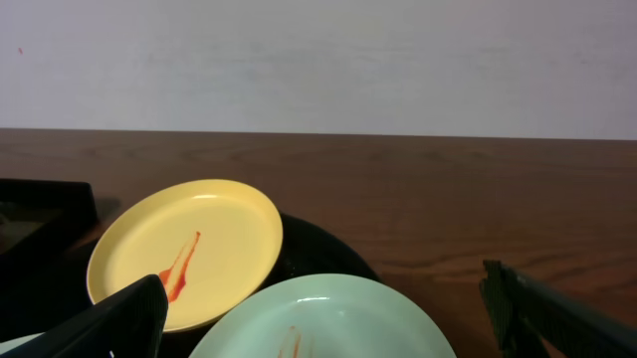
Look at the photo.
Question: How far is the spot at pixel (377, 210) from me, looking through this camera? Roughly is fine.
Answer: About 41 centimeters.

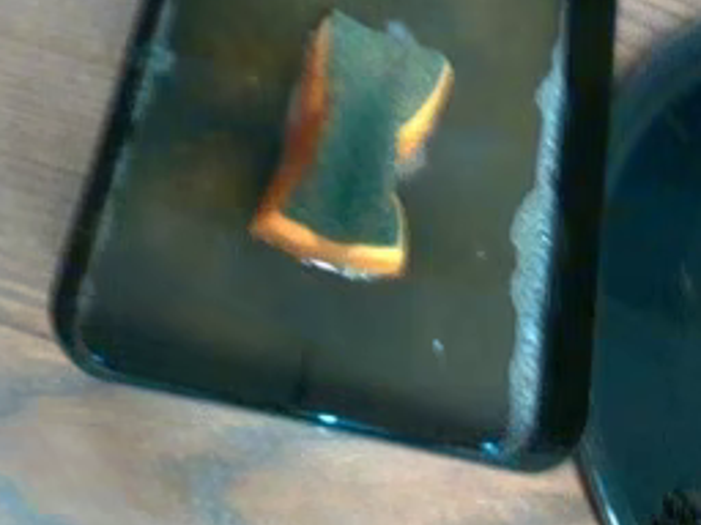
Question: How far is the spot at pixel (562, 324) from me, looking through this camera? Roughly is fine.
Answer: About 35 centimeters.

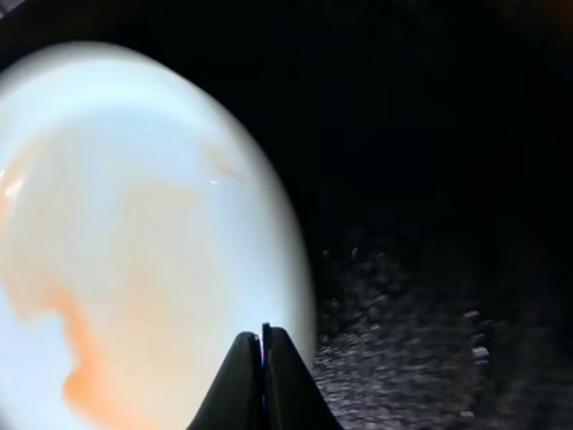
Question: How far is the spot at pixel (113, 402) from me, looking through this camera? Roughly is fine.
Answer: About 19 centimeters.

